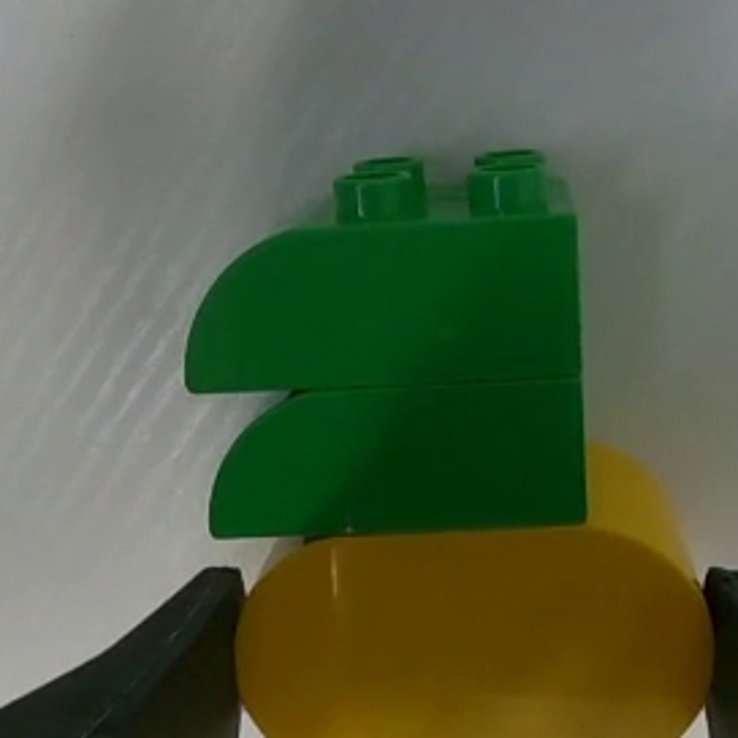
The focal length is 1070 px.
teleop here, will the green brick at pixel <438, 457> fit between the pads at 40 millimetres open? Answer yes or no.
yes
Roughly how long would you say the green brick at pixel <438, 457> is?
43 millimetres
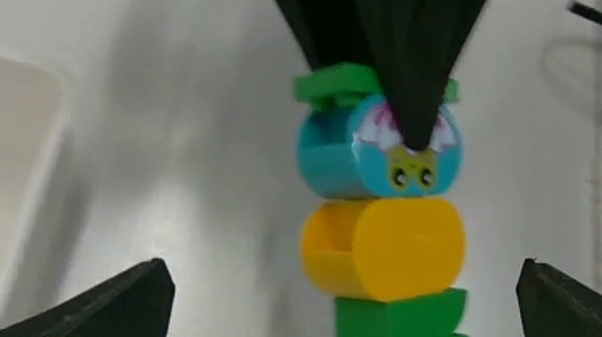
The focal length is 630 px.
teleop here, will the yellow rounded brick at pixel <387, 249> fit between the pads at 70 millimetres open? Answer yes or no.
yes
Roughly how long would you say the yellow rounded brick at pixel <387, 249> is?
66 millimetres
